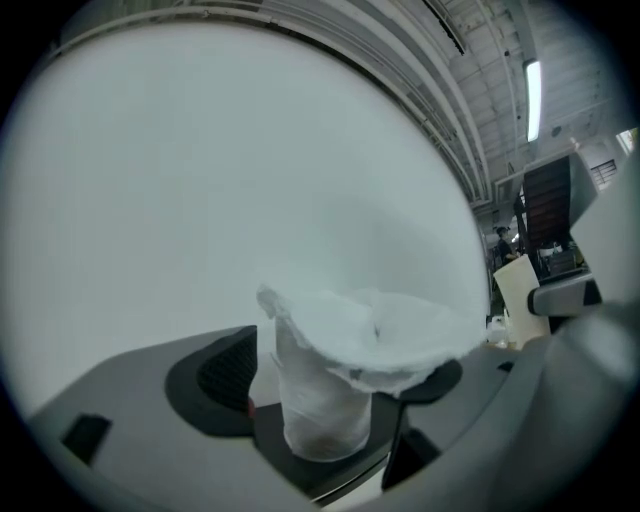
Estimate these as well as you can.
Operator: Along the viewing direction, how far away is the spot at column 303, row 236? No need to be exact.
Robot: ~6 in
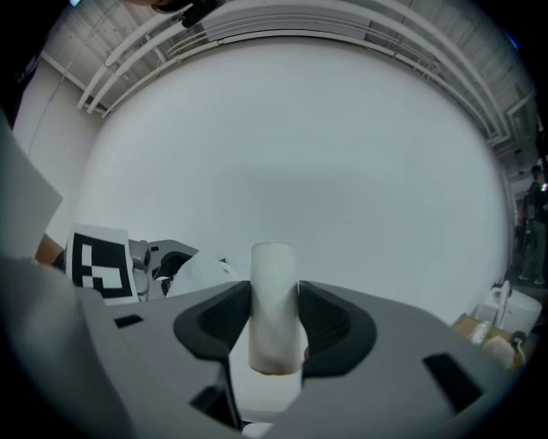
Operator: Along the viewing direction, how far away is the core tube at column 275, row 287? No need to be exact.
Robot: ~4 in
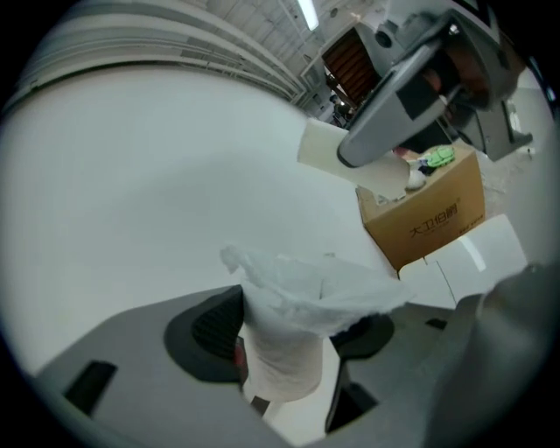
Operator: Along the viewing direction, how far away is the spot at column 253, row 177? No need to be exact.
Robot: ~14 in
